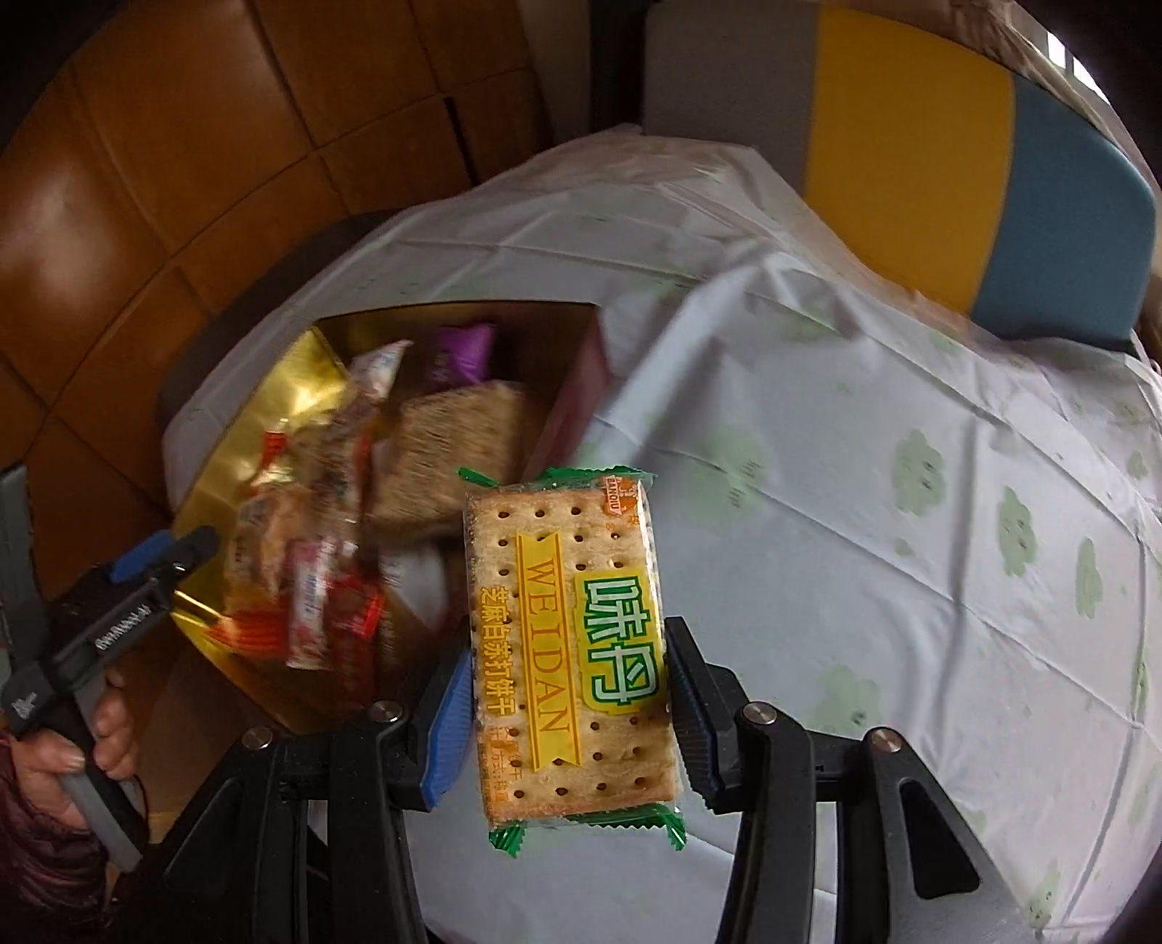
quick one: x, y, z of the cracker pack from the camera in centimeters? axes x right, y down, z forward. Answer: -0.1, 1.1, 10.9
